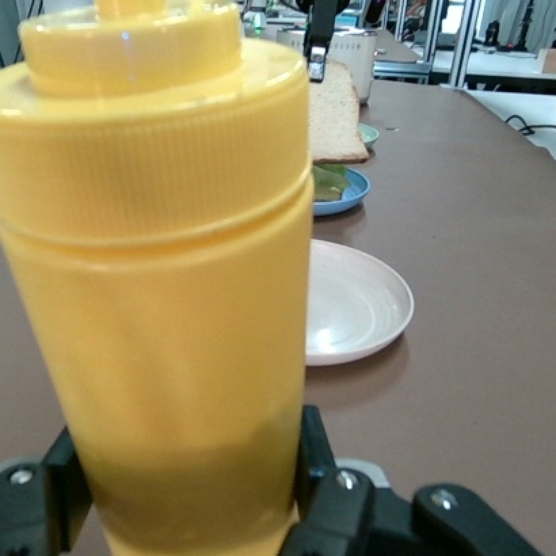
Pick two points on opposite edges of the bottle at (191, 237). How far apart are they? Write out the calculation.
True size ≈ 4.8 cm
Edges: (3, 248), (309, 231)
Size in the image = √((309 - 3)² + (248 - 231)²) = 306 px
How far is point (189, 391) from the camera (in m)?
0.088
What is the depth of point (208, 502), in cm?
10.7
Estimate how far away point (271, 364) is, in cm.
9.4
